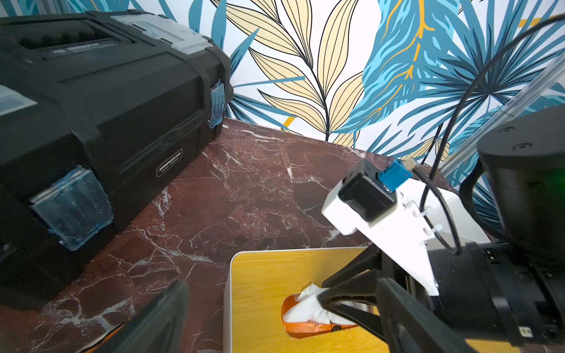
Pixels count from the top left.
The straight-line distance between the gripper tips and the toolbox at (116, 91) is 0.24 meters.
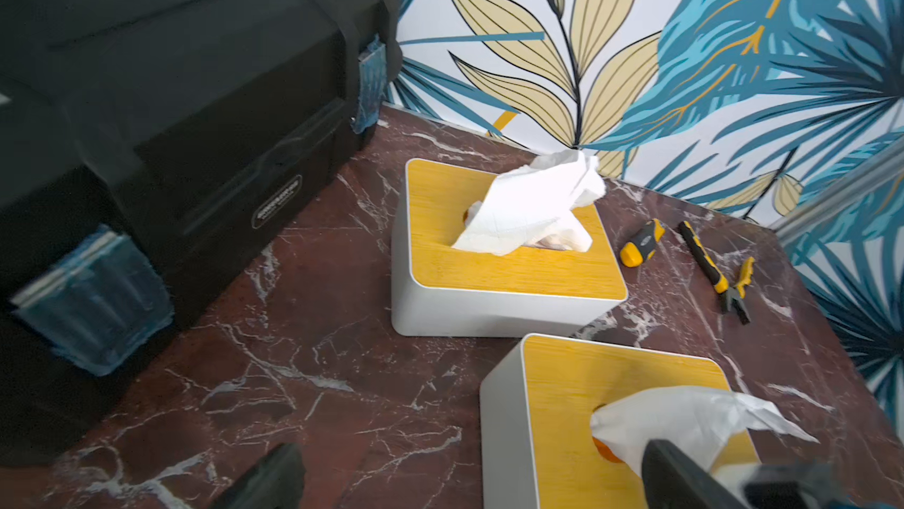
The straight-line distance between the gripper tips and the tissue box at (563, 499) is 0.17 meters.
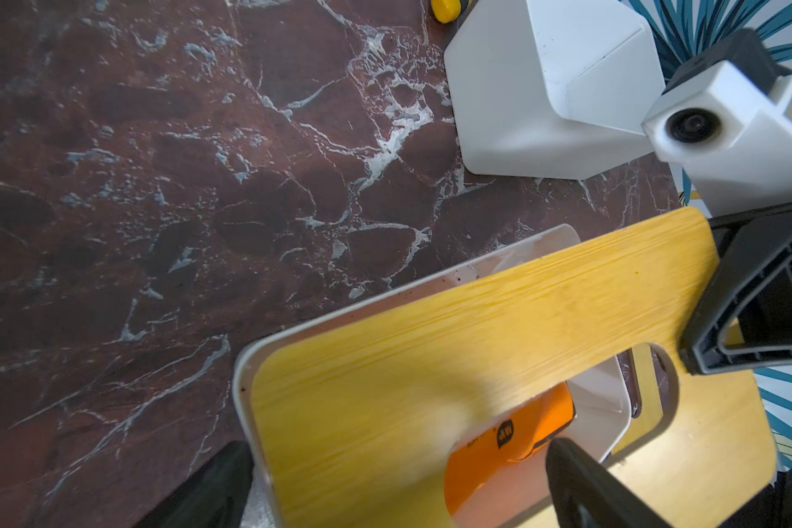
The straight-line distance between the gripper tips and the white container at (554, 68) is 0.43 meters.
